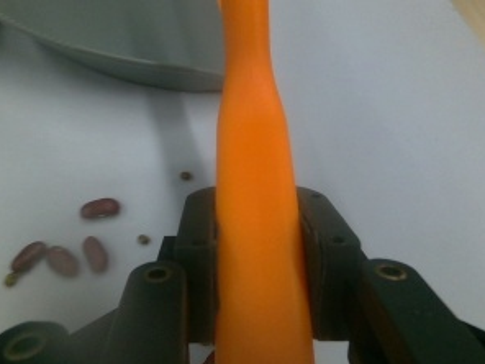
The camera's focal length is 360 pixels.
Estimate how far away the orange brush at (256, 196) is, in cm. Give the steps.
True size ≈ 1.9 cm
Opposite edges: (216, 199), (294, 195)
Apparent size = √((294 - 216)² + (199 - 195)²) = 78 px
Distance from the camera = focal length · true size / apparent size = 360 · 1.9 / 78 = 8.8 cm
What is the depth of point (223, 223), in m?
0.086
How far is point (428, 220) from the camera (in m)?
0.177
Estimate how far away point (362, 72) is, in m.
0.219
